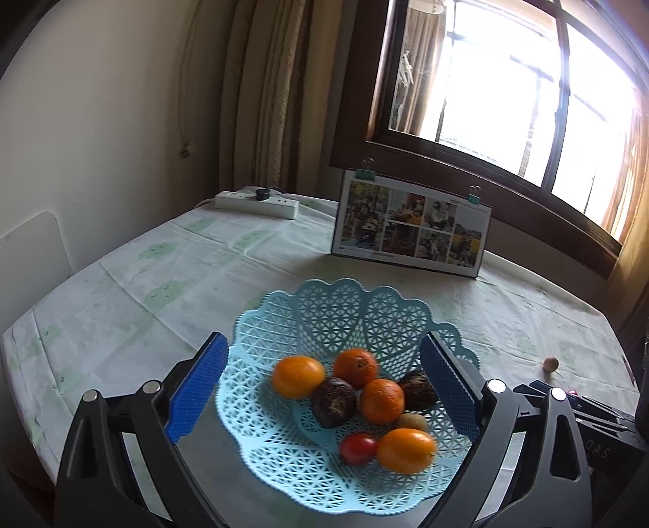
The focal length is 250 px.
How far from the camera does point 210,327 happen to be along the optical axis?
0.811ft

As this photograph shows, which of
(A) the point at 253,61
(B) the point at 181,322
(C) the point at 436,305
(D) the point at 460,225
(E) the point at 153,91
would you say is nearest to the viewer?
(B) the point at 181,322

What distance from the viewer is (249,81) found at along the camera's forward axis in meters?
0.631

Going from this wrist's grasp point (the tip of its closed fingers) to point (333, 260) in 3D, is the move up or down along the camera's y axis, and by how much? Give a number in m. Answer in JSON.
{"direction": "up", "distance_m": 0.045}

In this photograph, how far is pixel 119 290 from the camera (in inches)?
10.14

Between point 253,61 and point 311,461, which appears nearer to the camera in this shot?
point 311,461

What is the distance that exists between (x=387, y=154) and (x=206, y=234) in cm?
63.8

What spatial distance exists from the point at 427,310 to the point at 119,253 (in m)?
0.469

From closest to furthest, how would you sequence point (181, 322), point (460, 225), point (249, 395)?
point (249, 395), point (181, 322), point (460, 225)

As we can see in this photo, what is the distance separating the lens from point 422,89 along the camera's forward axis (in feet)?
2.494

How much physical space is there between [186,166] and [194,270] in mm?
584

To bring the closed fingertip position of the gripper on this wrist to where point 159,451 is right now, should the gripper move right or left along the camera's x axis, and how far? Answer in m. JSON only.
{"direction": "left", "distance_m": 0.040}

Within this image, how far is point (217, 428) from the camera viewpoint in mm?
158

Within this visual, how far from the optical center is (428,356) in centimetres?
9.8

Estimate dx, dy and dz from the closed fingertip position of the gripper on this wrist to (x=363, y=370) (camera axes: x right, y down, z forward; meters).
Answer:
(0.035, 0.052, 0.064)

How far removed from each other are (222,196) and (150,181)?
33.4cm

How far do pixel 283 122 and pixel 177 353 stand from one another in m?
0.711

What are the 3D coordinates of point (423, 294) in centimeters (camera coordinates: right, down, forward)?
(15.6, 4.3, 36.2)

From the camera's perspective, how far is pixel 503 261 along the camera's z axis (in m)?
0.473

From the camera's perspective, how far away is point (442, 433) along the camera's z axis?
154 mm

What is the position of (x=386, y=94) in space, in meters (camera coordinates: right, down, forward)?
(0.240, -0.643, 0.753)

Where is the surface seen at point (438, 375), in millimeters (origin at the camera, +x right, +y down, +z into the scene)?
(47, 44, 87)

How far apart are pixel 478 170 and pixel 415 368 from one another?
83.0cm

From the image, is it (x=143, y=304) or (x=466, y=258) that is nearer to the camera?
(x=143, y=304)

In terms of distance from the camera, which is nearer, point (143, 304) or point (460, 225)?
point (143, 304)

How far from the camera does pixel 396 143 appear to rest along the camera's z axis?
2.707 ft

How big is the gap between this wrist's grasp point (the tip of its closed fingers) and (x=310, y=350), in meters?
0.119
